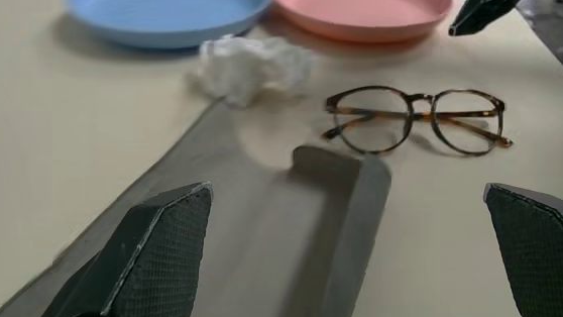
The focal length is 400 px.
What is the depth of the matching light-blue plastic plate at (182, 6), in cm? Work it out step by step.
True size ≈ 18.4 cm
Edges: (70, 6), (267, 6)
Size in the image = 267 - 70 = 197 px
Depth = focal length · true size / size in the image = 400 · 18.4 / 197 = 37.4 cm
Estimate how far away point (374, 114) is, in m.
0.293
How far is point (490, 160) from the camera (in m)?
0.261
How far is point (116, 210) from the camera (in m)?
0.216
